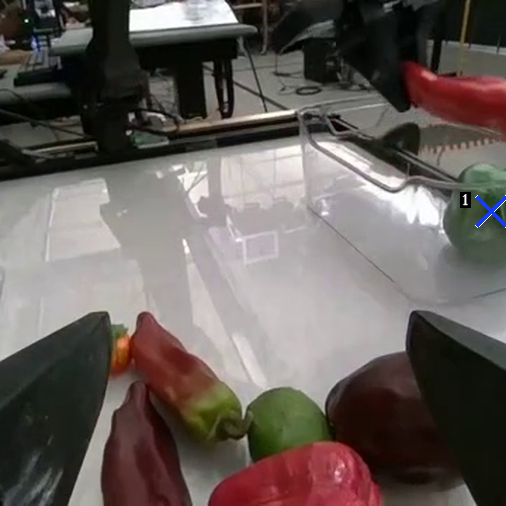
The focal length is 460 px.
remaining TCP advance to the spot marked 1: 9.9 inches
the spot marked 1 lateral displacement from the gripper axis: 8.1 inches right
